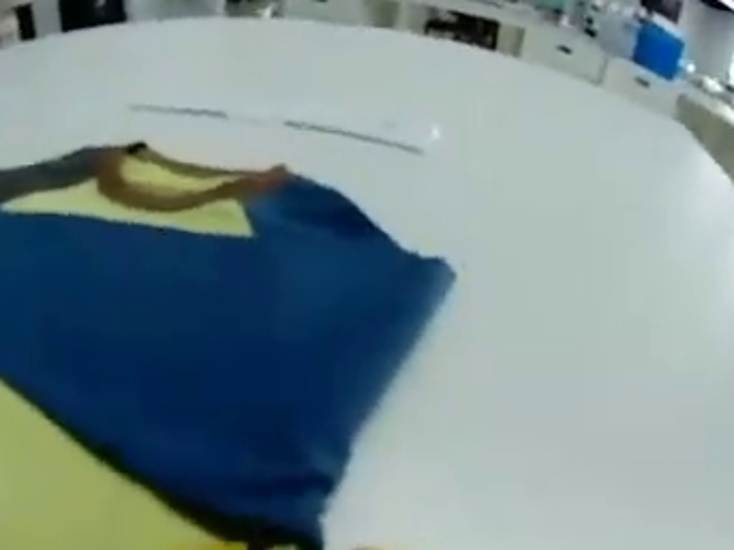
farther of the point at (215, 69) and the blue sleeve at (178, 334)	The point at (215, 69)
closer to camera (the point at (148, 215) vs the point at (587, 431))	The point at (587, 431)
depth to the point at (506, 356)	18.3cm
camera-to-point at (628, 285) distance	24.0cm
